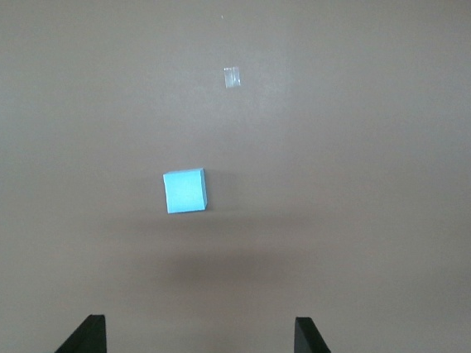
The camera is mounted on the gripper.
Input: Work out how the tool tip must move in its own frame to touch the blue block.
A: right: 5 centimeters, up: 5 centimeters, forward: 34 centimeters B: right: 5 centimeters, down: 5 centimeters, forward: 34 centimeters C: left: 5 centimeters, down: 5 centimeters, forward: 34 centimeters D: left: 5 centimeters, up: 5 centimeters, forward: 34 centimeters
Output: D: left: 5 centimeters, up: 5 centimeters, forward: 34 centimeters
